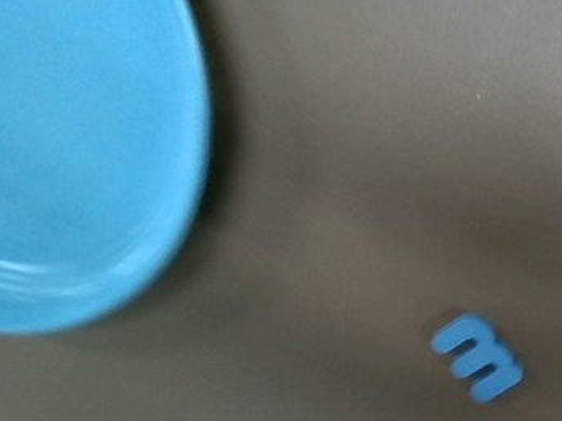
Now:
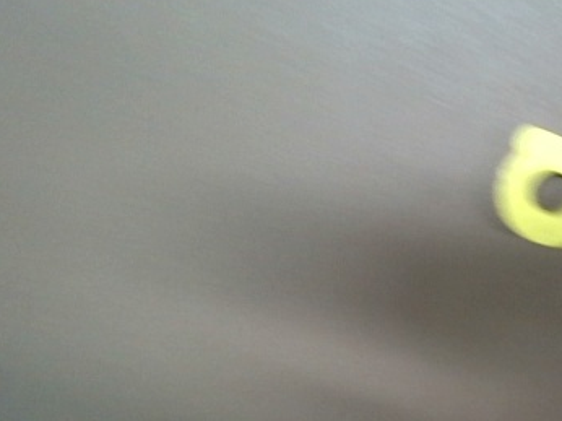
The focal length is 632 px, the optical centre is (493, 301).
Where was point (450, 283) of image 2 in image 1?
out of view
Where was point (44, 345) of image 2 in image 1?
[360, 298]
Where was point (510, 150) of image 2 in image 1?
out of view
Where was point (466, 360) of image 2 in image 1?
out of view
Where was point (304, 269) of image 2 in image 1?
[545, 289]
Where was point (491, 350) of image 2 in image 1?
out of view
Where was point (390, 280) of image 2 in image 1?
out of view
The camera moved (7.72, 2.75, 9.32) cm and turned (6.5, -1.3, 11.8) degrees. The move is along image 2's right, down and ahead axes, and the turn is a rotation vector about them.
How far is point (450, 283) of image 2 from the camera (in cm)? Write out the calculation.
Match in image 1: out of view, so can't triangulate
Depth by eye: about 16.2 cm
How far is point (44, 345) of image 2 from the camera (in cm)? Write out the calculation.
Match in image 1: (360, 298)
Lens distortion: too large to triangulate
Depth by eye: about 17.1 cm
